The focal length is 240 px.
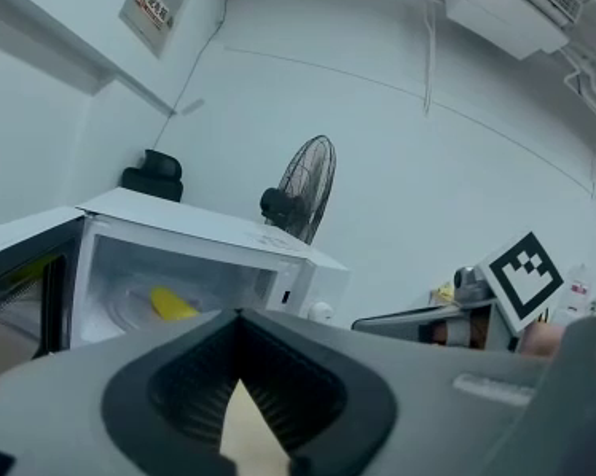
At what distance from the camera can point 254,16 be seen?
1370mm

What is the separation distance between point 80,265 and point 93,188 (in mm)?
1064

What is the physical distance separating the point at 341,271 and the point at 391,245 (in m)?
1.48

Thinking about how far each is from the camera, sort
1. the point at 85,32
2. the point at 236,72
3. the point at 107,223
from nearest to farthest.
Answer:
the point at 107,223, the point at 85,32, the point at 236,72

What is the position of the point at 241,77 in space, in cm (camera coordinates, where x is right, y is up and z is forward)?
(-36.0, 115.7, 145.3)

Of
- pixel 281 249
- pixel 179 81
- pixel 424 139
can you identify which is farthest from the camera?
pixel 424 139

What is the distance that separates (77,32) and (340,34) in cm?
175.3

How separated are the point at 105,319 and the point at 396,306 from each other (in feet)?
6.29

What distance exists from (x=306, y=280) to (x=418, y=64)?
2.06 m

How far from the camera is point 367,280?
5.903ft

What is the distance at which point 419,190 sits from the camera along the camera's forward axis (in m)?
1.73

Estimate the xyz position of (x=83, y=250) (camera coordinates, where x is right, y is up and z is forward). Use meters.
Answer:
(-0.263, -0.027, 0.227)

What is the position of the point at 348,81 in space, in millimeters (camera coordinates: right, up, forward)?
(415, 1098, 1545)

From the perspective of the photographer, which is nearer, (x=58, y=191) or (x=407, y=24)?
(x=58, y=191)

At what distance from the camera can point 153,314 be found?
40.4 cm

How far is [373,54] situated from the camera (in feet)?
5.01

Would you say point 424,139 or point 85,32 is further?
point 424,139

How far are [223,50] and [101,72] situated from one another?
101.1cm

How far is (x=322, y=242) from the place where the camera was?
1.71 meters

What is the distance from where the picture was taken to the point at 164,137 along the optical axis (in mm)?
1409

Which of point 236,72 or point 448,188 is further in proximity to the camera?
point 448,188

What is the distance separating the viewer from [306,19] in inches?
55.91

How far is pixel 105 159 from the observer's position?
0.93 metres
